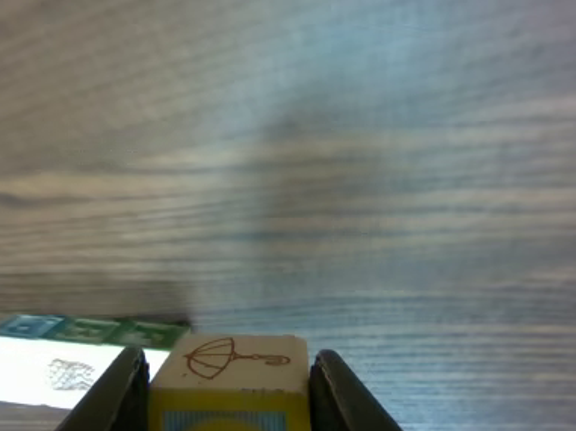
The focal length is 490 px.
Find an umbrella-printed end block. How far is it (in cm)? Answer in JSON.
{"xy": [229, 387], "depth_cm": 8.4}
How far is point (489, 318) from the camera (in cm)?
20.3
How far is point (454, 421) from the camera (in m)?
0.211
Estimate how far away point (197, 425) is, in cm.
8.2
